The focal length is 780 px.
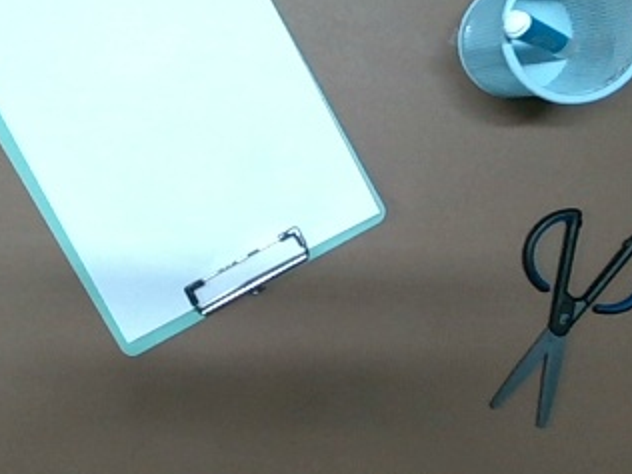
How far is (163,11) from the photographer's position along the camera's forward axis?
53.8 cm

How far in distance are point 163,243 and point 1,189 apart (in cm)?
12.6

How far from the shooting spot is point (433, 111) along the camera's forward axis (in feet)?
1.866

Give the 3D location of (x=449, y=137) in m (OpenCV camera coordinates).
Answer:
(0.094, -0.072, 0.572)

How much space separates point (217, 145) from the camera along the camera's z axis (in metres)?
0.554

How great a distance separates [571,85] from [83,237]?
35.0cm

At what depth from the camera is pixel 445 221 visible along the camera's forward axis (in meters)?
0.580

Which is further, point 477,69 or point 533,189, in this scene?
point 533,189

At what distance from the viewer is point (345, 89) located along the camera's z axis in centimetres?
56.0

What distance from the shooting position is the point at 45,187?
0.546 meters

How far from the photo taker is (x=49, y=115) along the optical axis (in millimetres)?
539

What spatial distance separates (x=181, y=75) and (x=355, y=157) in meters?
0.138

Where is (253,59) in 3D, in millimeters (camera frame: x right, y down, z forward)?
(-45, -127, 549)

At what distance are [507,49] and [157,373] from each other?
0.330 m

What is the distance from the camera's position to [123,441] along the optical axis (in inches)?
22.76

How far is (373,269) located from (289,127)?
0.121 metres

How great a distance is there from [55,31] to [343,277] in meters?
0.275

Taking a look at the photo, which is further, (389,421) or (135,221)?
(389,421)

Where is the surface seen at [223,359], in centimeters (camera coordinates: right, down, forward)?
(-7.0, 9.1, 57.7)

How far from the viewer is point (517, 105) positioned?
57.4 centimetres

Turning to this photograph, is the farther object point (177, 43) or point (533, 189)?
point (533, 189)
